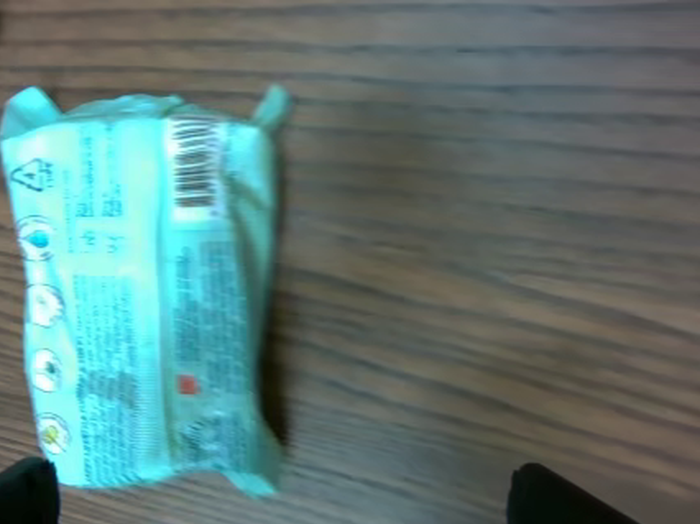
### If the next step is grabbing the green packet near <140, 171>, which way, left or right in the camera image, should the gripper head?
left

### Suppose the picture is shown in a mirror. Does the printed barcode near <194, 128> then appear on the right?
yes

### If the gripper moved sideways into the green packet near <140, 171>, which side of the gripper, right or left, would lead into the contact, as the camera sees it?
left

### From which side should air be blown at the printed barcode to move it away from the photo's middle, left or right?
right

